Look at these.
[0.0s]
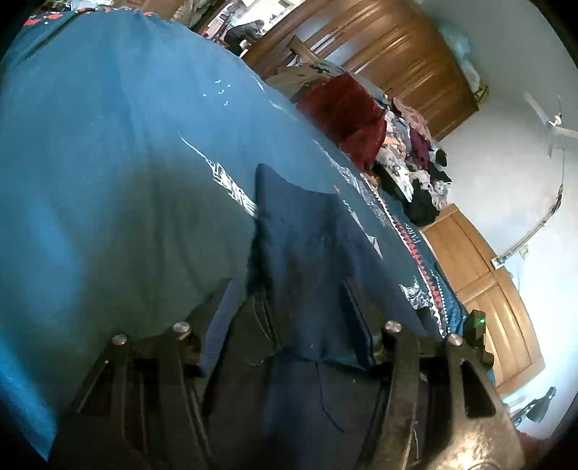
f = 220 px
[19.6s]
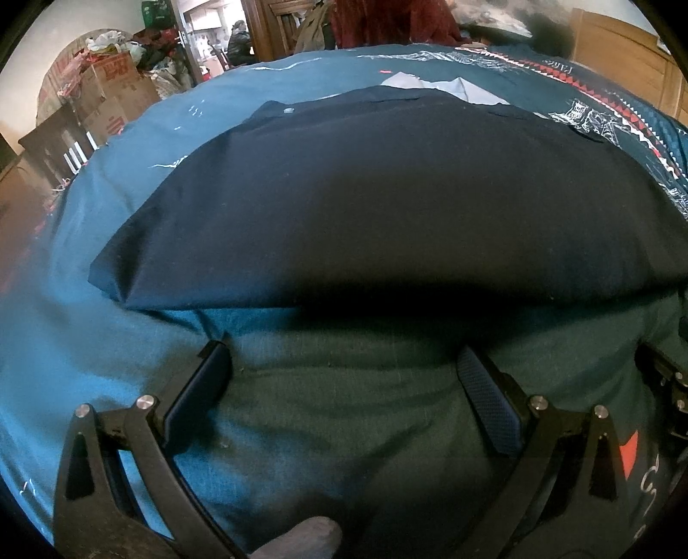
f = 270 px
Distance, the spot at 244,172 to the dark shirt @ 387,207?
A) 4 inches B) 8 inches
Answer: A
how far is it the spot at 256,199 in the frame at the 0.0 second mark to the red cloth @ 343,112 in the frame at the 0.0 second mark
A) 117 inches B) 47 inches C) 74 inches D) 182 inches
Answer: B
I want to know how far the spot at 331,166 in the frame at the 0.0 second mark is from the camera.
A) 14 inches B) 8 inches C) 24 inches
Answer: C
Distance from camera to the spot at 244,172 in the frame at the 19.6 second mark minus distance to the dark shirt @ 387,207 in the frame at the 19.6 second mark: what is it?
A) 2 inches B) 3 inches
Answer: A
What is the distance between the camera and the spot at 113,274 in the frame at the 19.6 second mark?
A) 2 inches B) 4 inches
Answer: B
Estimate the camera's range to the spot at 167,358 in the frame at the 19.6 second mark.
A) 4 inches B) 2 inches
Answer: A
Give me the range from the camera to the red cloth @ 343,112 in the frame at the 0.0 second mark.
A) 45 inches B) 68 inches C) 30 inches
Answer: A
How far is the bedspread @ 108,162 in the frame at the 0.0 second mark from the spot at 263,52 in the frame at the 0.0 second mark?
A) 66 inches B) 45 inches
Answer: A
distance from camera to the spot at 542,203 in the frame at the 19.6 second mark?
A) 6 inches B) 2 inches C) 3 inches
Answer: C
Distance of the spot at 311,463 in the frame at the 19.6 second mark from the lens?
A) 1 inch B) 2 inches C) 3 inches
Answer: C
